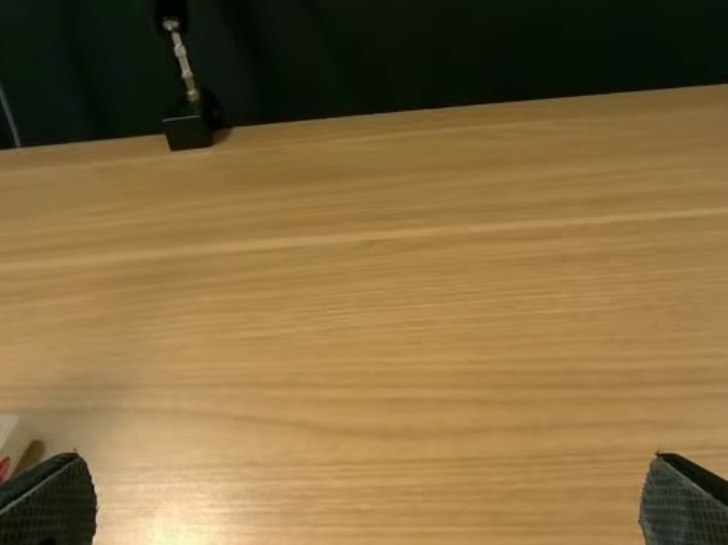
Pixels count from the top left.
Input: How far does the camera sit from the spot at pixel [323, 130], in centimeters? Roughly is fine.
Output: 60 centimeters
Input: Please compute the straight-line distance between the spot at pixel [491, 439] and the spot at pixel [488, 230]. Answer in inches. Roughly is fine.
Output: 7 inches
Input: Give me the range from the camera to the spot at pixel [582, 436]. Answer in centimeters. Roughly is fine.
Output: 27 centimeters
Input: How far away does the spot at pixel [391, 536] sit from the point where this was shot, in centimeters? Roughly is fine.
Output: 24 centimeters
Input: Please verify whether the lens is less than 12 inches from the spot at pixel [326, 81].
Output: no
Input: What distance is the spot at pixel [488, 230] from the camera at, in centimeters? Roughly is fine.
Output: 42 centimeters
